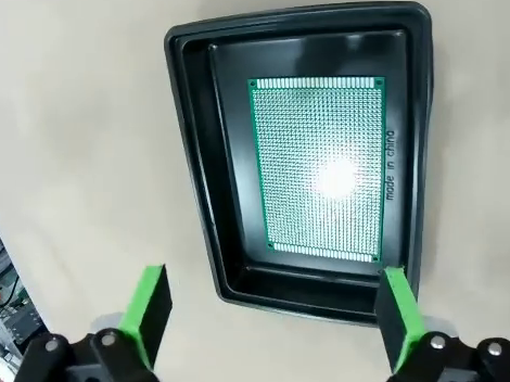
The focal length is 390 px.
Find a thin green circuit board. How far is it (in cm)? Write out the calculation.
Location: (319, 127)
Opposite edges: (258, 169), (383, 169)
Size in the image = 383 − 258 = 125 px
Actual size ≈ 7.8 cm
Distance = focal length × actual size / size in the image = 390 × 7.8 / 125 = 24.3 cm
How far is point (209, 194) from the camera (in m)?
0.240
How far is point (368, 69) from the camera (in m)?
0.197
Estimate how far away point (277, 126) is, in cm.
23.1
